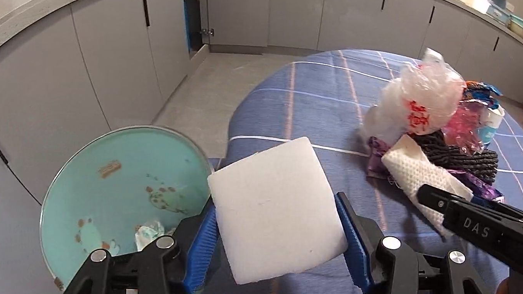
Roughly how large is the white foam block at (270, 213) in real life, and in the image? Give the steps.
Actual size: about 5.2 cm
Edges: (218, 229), (334, 195)
Size in pixels = sqrt((334 - 218)^2 + (229 - 195)^2) = 121 px
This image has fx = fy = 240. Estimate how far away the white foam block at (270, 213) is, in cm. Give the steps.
Depth = focal length * actual size / size in pixels = 240 * 5.2 / 121 = 10.3 cm
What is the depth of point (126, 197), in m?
0.309
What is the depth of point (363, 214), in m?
0.185
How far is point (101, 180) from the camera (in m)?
0.264
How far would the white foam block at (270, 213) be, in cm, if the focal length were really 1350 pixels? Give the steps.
Depth = focal length * actual size / size in pixels = 1350 * 5.2 / 121 = 58.0 cm
